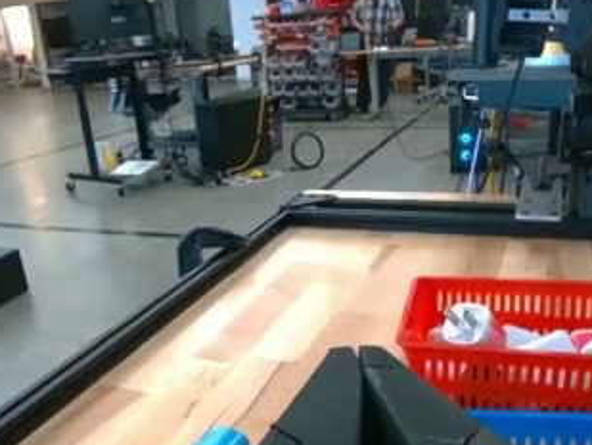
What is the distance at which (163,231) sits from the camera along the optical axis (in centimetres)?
354.5

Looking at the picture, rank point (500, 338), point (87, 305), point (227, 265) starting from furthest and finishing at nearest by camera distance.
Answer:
point (87, 305) → point (227, 265) → point (500, 338)

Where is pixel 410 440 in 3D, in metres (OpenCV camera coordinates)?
(0.013, 0.025, 0.070)

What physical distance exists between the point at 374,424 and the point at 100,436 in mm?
367

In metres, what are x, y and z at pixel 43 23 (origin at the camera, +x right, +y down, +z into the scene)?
(-2.207, -1.724, 5.532)

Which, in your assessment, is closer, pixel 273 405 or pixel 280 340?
pixel 273 405

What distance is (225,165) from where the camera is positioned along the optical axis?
14.411ft

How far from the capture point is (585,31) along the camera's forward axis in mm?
470

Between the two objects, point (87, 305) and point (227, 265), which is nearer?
point (227, 265)

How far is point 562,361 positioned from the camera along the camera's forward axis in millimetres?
344

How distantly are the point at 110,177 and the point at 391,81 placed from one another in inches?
106.66

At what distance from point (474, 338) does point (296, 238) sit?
388 millimetres

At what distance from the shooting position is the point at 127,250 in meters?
3.286

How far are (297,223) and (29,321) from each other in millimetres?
2120

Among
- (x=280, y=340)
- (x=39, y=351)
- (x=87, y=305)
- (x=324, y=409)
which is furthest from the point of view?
(x=87, y=305)

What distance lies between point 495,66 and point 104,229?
2.977 m

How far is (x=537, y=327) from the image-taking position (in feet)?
1.397

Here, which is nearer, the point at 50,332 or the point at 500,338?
the point at 500,338

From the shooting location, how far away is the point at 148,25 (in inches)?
151.69

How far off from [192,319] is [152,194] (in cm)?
381.7

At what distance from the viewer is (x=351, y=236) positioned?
2.428 feet

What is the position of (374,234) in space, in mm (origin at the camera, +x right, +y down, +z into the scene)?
(94, 16, 741)

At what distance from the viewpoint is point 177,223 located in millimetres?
3617
